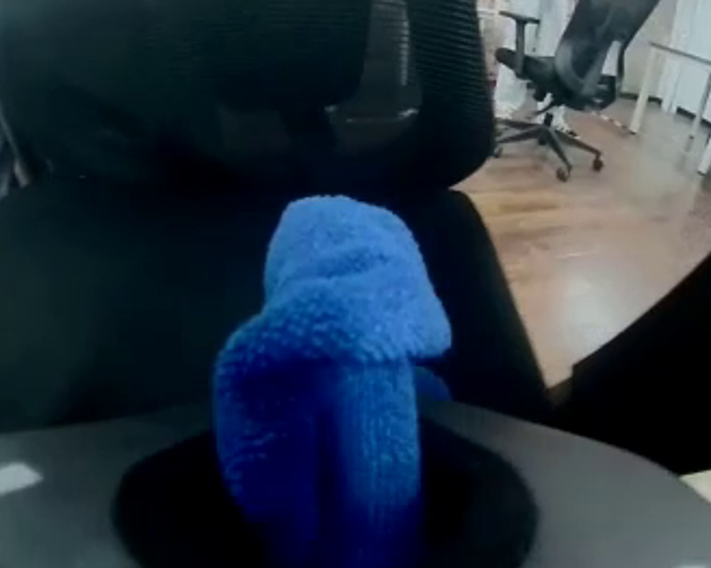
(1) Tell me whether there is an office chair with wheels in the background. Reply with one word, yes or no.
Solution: Yes
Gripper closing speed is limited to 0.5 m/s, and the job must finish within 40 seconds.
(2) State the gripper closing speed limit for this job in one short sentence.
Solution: The gripper closing speed limit is 0.5 m/s.
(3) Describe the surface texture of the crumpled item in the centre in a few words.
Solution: Fluffy, looped terry texture
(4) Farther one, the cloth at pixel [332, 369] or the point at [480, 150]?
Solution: the point at [480, 150]
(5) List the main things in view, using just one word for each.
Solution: Cloth, chairs, floor, table
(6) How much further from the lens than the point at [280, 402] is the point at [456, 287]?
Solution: The point at [456, 287] is 152 mm farther back.
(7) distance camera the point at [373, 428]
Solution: Maybe 71 mm.
